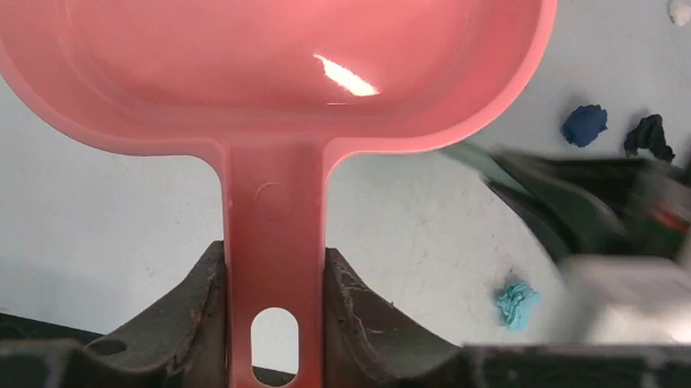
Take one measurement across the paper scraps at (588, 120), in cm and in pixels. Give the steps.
True size ≈ 5.0 cm
Opposite edges: (566, 140), (603, 109)
Apparent size = √((603 − 566)² + (140 − 109)²) = 48 px
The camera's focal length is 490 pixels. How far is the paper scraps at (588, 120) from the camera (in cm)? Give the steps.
Distance = focal length × true size ÷ apparent size = 490 × 5.0 ÷ 48 = 51.0 cm
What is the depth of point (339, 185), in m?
0.40
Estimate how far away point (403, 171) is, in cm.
42.3
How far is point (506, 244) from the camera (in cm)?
46.7
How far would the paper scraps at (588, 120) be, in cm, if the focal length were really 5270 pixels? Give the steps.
Distance = focal length × true size ÷ apparent size = 5270 × 5.0 ÷ 48 = 549.0 cm
